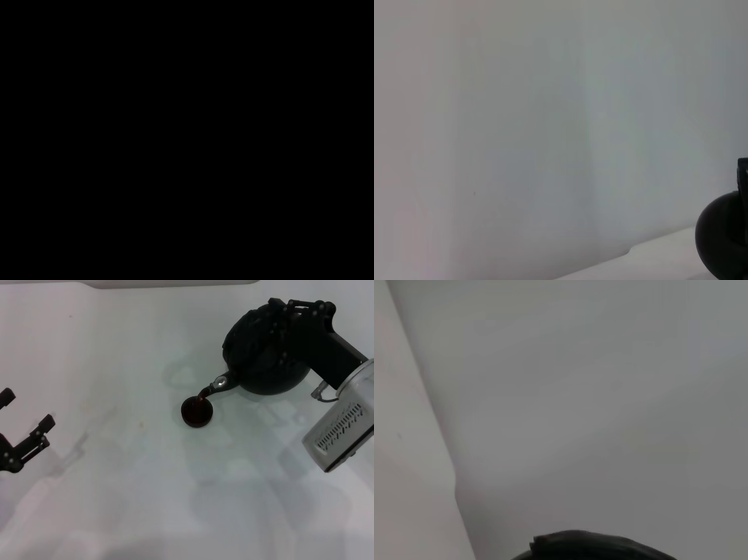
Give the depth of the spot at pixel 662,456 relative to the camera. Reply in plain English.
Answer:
486 mm from the camera.
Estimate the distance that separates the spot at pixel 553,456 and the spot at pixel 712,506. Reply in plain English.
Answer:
Somewhere around 172 mm.
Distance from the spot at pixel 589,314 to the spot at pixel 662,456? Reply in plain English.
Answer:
197 mm
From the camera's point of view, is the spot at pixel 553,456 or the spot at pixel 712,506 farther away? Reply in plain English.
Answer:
The spot at pixel 553,456 is further away.
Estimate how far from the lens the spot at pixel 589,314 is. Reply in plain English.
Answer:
Approximately 585 mm.
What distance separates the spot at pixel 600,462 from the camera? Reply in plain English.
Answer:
Depth: 511 mm.
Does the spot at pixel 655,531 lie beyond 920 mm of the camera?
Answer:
No.
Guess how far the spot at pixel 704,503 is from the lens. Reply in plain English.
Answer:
Maybe 455 mm.
